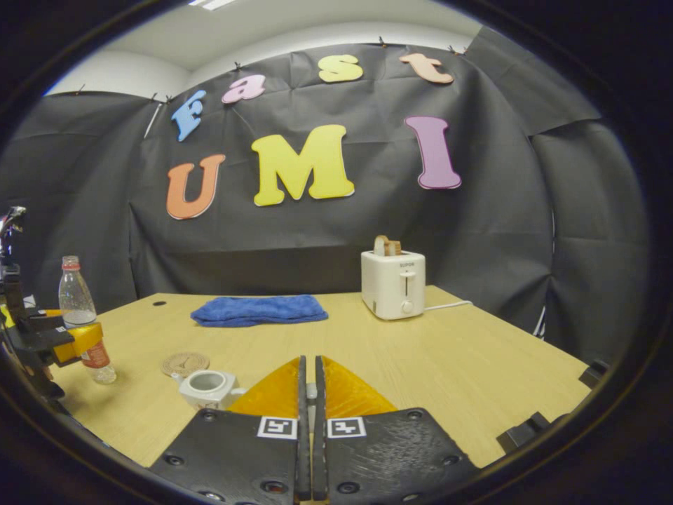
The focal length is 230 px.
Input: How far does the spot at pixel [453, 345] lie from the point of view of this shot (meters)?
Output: 0.349m
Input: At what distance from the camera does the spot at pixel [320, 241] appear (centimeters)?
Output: 73.4cm
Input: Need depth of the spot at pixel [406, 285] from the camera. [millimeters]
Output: 491mm
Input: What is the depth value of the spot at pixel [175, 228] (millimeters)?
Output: 756mm
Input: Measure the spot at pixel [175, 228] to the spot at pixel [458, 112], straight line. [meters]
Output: 1.226m
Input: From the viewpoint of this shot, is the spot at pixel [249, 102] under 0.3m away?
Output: no
